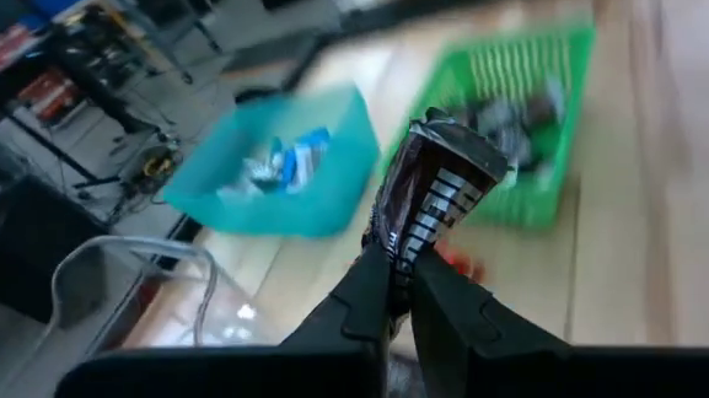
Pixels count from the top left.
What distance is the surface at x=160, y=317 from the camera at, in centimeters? roughly 36.5 cm
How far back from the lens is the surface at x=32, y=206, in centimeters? roughly 209.8 cm
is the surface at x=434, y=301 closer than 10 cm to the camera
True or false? true
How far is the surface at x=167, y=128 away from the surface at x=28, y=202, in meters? roughly 1.307 m
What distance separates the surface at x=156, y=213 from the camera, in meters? roughly 2.490 m
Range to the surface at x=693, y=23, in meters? roughly 0.298 m
